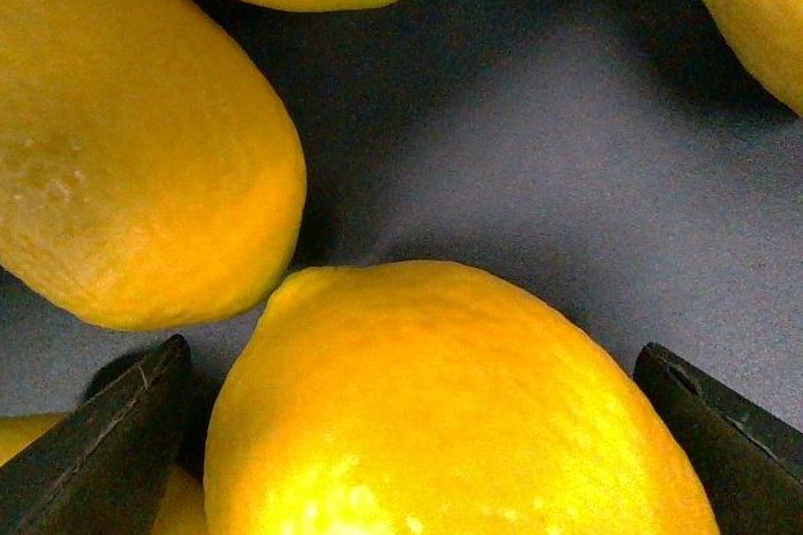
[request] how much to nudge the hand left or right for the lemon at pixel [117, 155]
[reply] The horizontal offset in the image from the tool tip to the lemon at pixel [117, 155] is 0.042 m left.
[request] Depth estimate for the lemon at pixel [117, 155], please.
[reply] From where the picture was taken, the lemon at pixel [117, 155] is about 0.073 m away.
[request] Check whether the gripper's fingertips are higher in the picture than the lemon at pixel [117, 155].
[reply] No.
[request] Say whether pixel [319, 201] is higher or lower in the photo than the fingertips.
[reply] In the photo, pixel [319, 201] appears higher than the fingertips.
